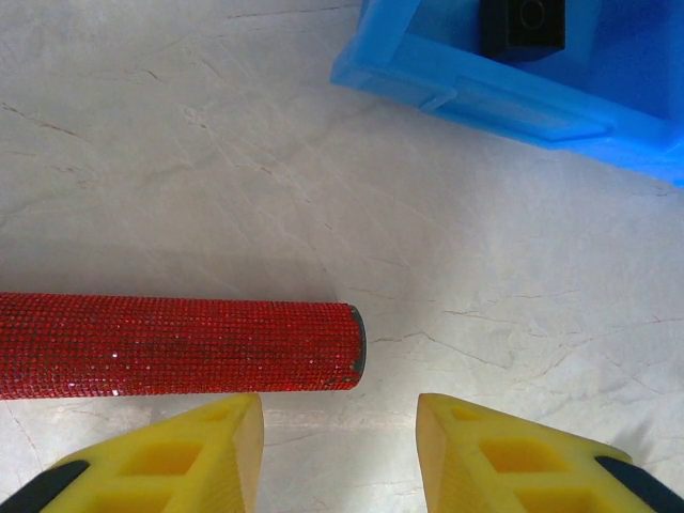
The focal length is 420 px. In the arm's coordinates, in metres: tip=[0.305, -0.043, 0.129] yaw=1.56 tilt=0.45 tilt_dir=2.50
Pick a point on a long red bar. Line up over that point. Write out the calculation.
Long red bar: at (67, 346)
Going straight down, the gripper lands at: (283, 329)
Offset right in the picture ≈ -0.077 m
Offset up in the picture ≈ -0.001 m
Picture right, in the arm's axes = (cos(yaw), sin(yaw)) = (cos(1.56), sin(1.56)) = (0.011, 1.000)
Picture up, in the arm's axes = (-sin(yaw), cos(yaw)) = (-1.000, 0.011)
Move = offset right * picture right + offset up * picture up = -0.077 * (0.011, 1.000) + (-0.001) * (-1.000, 0.011) = (0.000, -0.077) m
Target = tip + move = (0.305, -0.043) + (0.000, -0.077) = (0.305, -0.120) m
Length of the move = sqrt(0.000^2 + (-0.077)^2) = 0.077 m
Already lined up (within 0.02 m)? 0.077 >= 0.02, so no
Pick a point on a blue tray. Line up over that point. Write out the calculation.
Blue tray: at (625, 36)
Going straight down, the gripper lands at: (283, 329)
Offset right in the picture ≈ 0.170 m
Offset up in the picture ≈ 0.131 m
Picture right, in the arm's axes = (cos(yaw), sin(yaw)) = (cos(1.56), sin(1.56)) = (0.011, 1.000)
Picture up, in the arm's axes = (-sin(yaw), cos(yaw)) = (-1.000, 0.011)
Move = offset right * picture right + offset up * picture up = 0.170 * (0.011, 1.000) + 0.131 * (-1.000, 0.011) = (-0.129, 0.171) m
Target = tip + move = (0.305, -0.043) + (-0.129, 0.171) = (0.176, 0.128) m
Length of the move = sqrt((-0.129)^2 + 0.171^2) = 0.214 m
Already lined up (within 0.02 m)? 0.214 >= 0.02, so no
